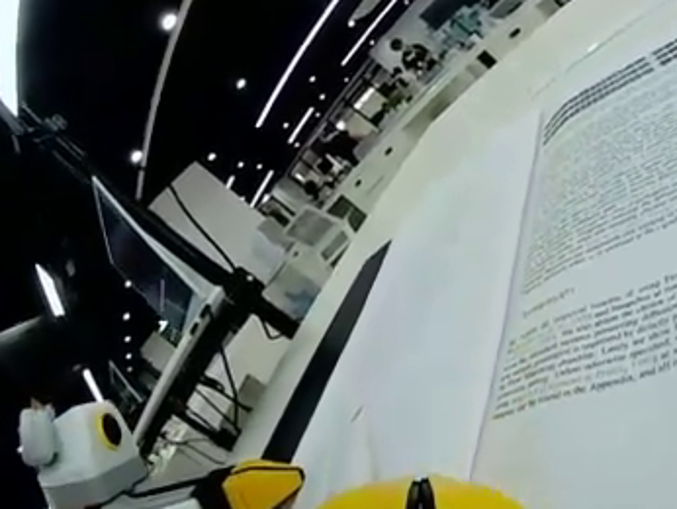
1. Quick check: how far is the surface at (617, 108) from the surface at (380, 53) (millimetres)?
approx 6038 millimetres
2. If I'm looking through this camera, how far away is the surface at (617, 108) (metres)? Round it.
Estimated at 0.17 metres.
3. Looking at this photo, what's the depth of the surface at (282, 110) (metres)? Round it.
Somewhere near 5.66 metres.
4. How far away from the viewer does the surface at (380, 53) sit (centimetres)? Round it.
550 centimetres, roughly.
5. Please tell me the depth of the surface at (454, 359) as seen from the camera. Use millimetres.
About 165 millimetres from the camera.
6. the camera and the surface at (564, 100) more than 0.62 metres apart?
no
